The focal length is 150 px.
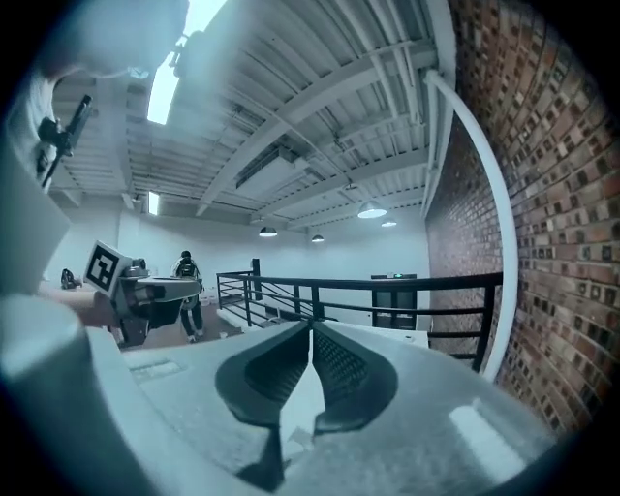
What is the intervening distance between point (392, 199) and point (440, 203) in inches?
80.91

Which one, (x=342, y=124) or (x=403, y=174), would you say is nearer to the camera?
(x=342, y=124)

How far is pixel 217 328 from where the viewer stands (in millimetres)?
2343

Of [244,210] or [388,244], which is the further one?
[388,244]

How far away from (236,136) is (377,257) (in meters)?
6.026

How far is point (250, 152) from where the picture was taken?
5.716ft

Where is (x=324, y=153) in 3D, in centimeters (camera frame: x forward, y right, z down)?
(182.2, 16.7, -133.1)

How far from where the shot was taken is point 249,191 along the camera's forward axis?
9.284 ft

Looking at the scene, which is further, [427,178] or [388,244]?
[388,244]

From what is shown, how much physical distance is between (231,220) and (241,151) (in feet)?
10.912

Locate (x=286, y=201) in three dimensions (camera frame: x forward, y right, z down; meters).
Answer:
(3.966, -0.723, -1.326)

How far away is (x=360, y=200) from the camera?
15.438ft

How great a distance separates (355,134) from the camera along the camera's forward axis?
5.222 feet

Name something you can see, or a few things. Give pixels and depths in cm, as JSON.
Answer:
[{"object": "person", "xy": [186, 270], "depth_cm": 180.7}]

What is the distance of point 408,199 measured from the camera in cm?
392.3

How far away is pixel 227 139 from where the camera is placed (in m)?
1.708

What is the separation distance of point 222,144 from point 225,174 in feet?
1.886

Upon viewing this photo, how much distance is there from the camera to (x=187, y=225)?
3.608 meters
